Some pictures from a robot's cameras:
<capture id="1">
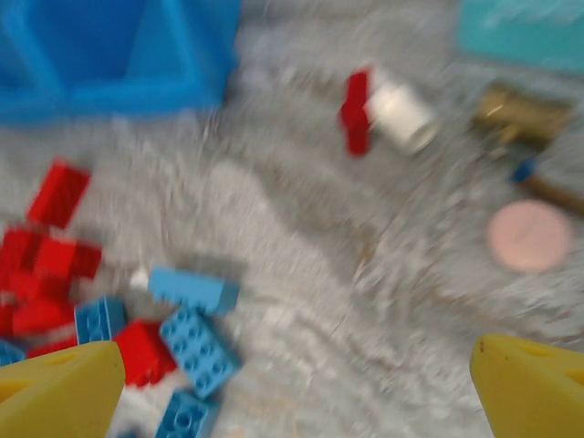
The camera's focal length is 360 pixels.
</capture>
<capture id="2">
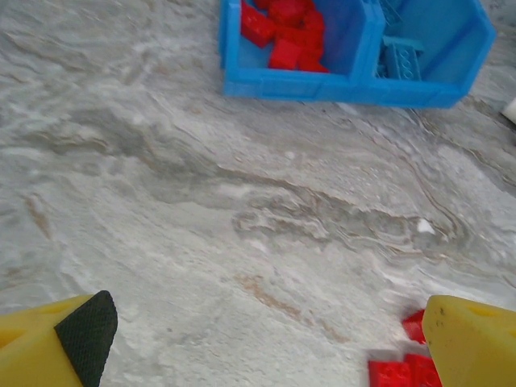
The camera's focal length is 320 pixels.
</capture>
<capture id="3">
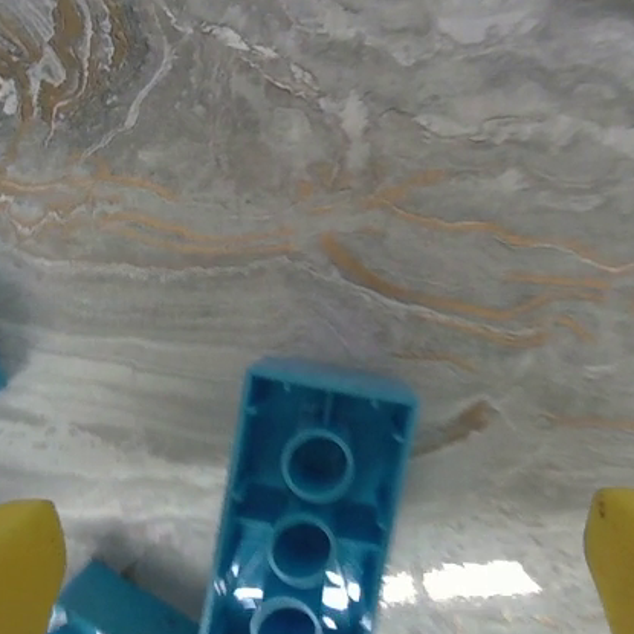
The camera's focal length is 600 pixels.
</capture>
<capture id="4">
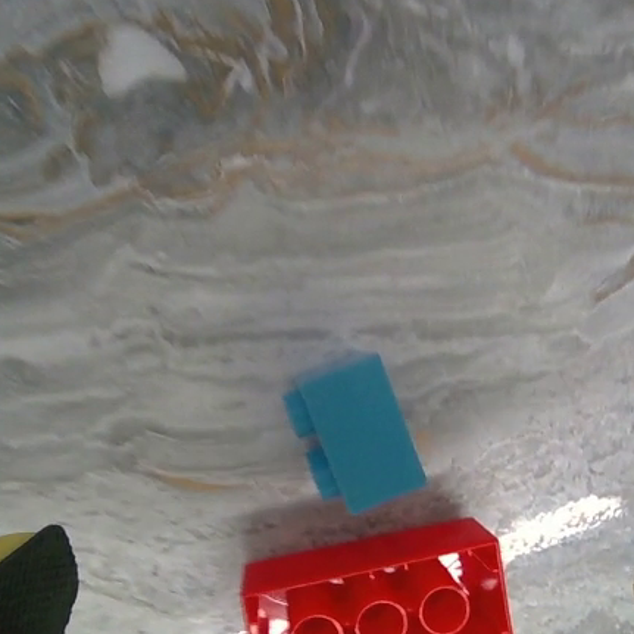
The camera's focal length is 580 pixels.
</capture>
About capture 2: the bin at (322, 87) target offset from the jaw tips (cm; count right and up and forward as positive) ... [6, 3, 31]
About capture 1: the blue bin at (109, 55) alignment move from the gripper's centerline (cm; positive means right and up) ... [-19, 7]
